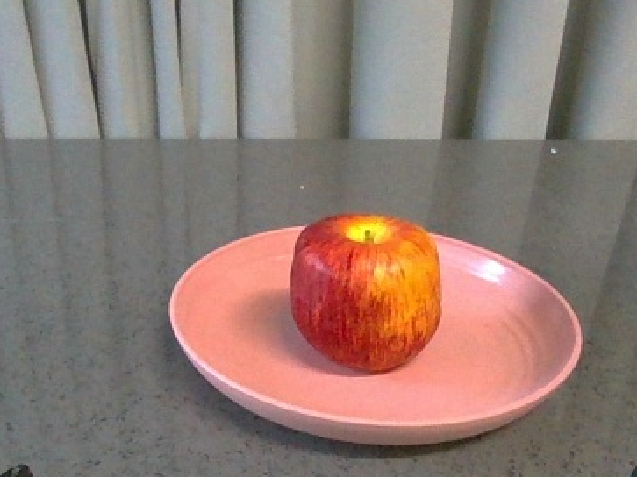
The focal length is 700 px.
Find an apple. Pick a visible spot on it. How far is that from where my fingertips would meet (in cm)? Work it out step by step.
Where the fingertips would meet: pixel (318, 474), depth ~ 10.2 cm
Apple: pixel (365, 291), depth ~ 29.8 cm
Ahead = object depth - fingertip depth = 29.8 - 10.2 = 19.6 cm
Right of the fingertips ~ 3.7 cm
Down from the fingertips ~ -3.6 cm
Distance = sqrt(ahead**2 + right**2 + down**2) = sqrt(19.6**2 + 3.7**2 + (-3.6)**2) = 20.3 cm
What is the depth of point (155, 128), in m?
0.740
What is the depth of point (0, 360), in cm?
35.4
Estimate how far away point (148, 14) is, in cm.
67.9
